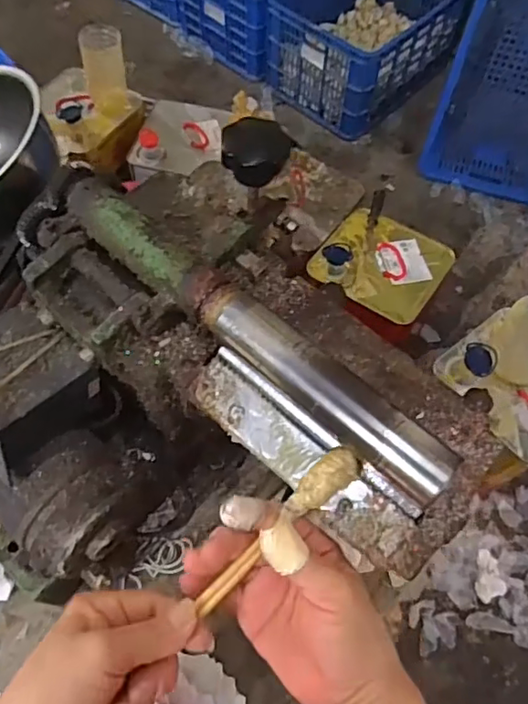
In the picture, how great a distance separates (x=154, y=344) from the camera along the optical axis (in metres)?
0.376

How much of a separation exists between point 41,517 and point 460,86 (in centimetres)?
175.1

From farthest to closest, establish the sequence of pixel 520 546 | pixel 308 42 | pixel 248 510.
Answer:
1. pixel 308 42
2. pixel 520 546
3. pixel 248 510

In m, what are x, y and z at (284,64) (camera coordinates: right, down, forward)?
(0.066, -0.916, 1.753)

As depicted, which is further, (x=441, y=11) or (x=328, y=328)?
(x=441, y=11)

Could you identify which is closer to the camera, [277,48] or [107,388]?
[107,388]

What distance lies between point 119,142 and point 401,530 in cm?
119.2

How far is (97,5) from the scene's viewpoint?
2224mm

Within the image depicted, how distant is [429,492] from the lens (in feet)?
0.975

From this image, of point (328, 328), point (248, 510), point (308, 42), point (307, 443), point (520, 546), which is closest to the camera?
point (248, 510)

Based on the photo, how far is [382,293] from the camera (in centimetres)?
107.5

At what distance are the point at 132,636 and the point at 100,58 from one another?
123.9 centimetres

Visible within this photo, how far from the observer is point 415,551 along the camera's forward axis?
0.316m

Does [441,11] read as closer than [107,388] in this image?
No

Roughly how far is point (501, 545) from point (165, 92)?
1.697 metres

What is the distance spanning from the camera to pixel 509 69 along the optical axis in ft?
5.386

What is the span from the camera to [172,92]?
1884 mm

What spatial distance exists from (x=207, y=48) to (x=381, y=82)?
2.148 ft

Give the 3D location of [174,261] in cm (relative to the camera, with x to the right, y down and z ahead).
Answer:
(-5.8, -5.8, 35.6)

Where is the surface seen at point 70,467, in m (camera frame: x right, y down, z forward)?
(-0.138, 0.083, 0.393)

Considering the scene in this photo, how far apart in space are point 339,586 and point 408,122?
1.798 metres

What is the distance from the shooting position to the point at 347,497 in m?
0.335

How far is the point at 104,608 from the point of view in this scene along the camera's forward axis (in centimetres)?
31.3
